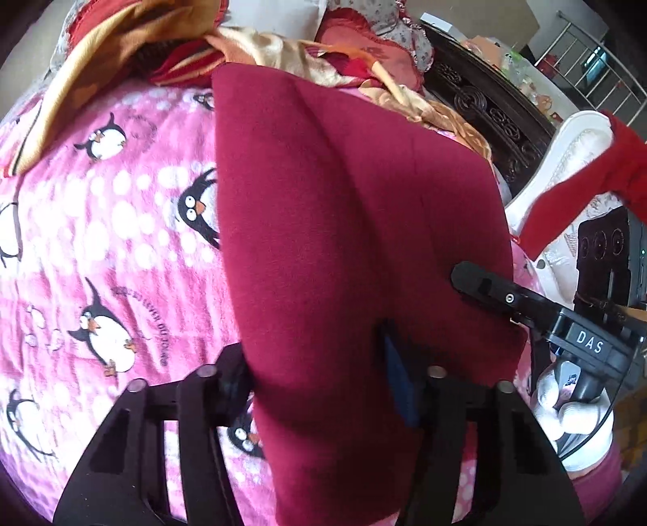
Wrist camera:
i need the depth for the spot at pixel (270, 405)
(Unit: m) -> The range from the camera to the spot at pixel (270, 405) is 0.082 meters.
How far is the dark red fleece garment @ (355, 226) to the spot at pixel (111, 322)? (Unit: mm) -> The segment joining the dark red fleece garment @ (355, 226) and the spot at pixel (111, 322) has a length of 149 millimeters.
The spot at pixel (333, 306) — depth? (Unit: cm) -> From the lens, the spot at pixel (333, 306) is about 9.0 centimeters away.
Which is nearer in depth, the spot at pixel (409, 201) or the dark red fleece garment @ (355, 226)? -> Depth-wise, of the spot at pixel (409, 201) and the dark red fleece garment @ (355, 226), the nearer is the dark red fleece garment @ (355, 226).
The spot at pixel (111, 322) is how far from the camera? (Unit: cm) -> Along the camera's viewing axis, the spot at pixel (111, 322) is 10.8 centimeters out.
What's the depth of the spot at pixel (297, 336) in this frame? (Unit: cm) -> Measured from the camera, the spot at pixel (297, 336) is 8.4 centimeters away.
